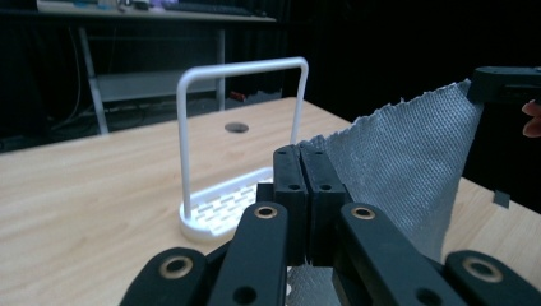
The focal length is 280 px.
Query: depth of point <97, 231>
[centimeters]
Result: 31.5 centimeters
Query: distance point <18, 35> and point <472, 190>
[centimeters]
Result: 164.0 centimeters
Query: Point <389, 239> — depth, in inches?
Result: 2.4 inches
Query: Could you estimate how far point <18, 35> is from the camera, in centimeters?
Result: 114.2 centimeters
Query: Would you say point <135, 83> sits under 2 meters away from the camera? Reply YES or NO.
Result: YES
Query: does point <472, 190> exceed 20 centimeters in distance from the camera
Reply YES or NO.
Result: YES
